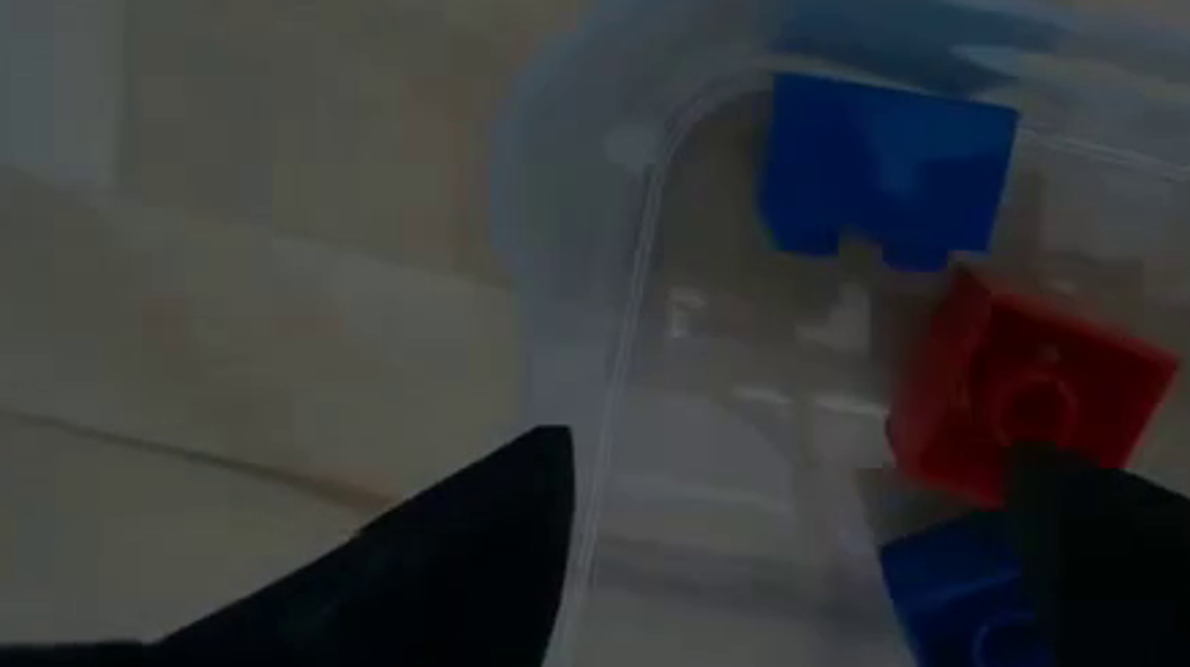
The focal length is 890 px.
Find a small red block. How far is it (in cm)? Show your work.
Pixel: (1025, 374)
Opposite edges: (984, 504), (1064, 313)
Apparent size = √((1064 − 984)² + (504 − 313)²) = 207 px
Actual size ≈ 3.2 cm
Distance from the camera = focal length × actual size / apparent size = 890 × 3.2 / 207 = 13.8 cm
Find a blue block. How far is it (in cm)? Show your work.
Pixel: (886, 167)
Opposite edges: (765, 158), (999, 196)
Apparent size = √((999 − 765)² + (196 − 158)²) = 237 px
Actual size ≈ 3.3 cm
Distance from the camera = focal length × actual size / apparent size = 890 × 3.3 / 237 = 12.4 cm
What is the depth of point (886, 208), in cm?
12.4
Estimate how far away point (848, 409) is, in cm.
16.4
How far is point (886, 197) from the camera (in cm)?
12.3
